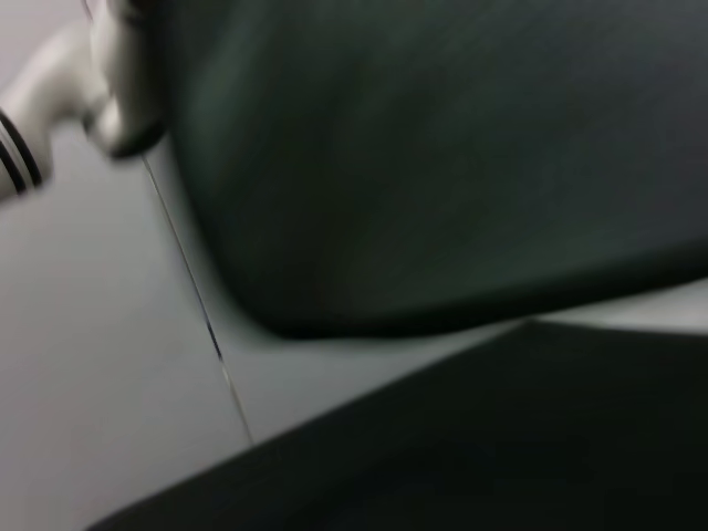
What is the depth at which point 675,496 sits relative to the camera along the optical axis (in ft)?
1.451

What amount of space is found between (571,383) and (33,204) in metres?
0.570

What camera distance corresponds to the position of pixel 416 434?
668 mm

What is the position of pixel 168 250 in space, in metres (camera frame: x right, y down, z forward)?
(-0.210, -0.018, 0.732)

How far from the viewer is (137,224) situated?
720 mm

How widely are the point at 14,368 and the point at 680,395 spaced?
62.1 centimetres

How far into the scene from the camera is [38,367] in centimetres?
67.6

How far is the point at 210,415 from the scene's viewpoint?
74.2cm

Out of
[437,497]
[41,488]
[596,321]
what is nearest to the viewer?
[437,497]

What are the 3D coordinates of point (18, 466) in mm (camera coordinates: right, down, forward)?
(-337, 196, 665)

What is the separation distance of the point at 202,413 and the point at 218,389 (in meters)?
0.029

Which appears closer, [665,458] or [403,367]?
[665,458]

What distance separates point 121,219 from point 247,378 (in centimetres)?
22.2

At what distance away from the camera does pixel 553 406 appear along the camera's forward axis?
24.97 inches

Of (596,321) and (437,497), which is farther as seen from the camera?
(596,321)

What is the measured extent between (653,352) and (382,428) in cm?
28.8

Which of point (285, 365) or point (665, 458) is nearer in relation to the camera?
point (665, 458)

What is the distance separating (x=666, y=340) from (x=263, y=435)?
45.0cm

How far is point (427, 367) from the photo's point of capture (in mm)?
857

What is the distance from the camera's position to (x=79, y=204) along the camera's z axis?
69.9cm

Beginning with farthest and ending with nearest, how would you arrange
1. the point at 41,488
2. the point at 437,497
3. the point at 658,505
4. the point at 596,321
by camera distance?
the point at 596,321, the point at 41,488, the point at 437,497, the point at 658,505

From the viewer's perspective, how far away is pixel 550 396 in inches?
25.84

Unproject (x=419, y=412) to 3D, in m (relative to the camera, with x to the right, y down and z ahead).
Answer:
(0.063, 0.156, 0.721)
